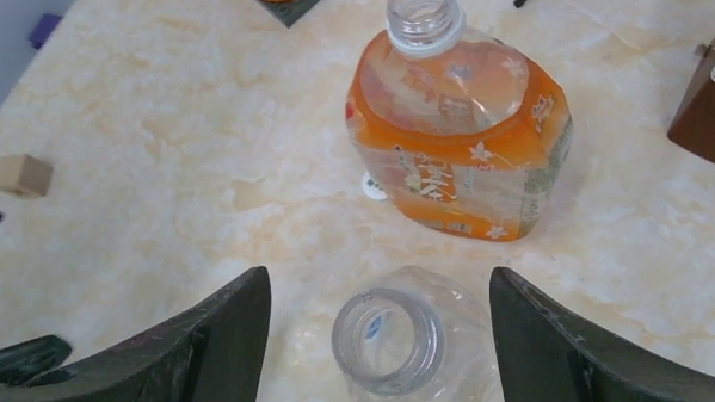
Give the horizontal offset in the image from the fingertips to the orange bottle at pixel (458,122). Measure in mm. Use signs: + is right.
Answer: 33
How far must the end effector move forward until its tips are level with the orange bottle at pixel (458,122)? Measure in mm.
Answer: 94
